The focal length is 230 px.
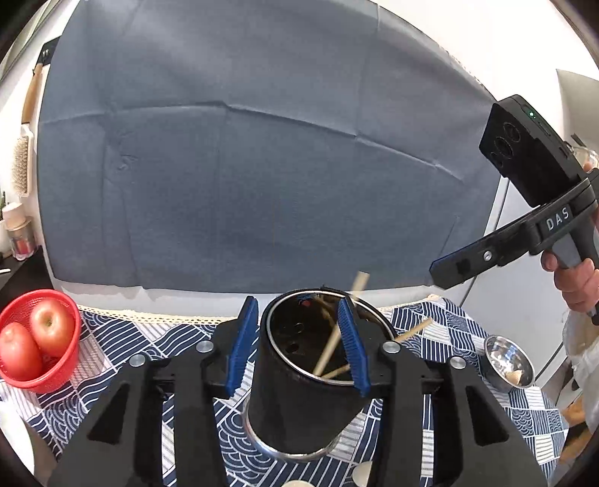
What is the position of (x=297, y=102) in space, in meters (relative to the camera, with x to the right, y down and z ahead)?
(-0.003, -0.210, 0.301)

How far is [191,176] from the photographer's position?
11.94 inches

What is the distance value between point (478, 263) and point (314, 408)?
140 mm

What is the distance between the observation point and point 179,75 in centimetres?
23.2

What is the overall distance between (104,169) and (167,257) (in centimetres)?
18.4

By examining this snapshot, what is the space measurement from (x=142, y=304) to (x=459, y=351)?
0.638 metres

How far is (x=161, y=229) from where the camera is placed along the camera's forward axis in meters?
0.321

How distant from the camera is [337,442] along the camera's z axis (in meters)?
0.193

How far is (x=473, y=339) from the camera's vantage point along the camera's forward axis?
401 mm

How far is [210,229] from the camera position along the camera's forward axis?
0.347 m

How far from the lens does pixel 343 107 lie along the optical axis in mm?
323

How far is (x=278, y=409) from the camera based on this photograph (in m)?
0.136

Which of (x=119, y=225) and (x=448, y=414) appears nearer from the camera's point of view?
(x=448, y=414)

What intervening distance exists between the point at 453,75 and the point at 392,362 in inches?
23.47

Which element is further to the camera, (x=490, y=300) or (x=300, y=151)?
(x=490, y=300)

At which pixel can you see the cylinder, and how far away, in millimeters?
[298, 407], 126 millimeters

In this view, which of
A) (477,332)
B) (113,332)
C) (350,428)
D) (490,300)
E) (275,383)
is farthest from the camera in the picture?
(490,300)

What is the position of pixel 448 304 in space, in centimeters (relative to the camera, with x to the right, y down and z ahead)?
(39.7, 16.3, 51.4)
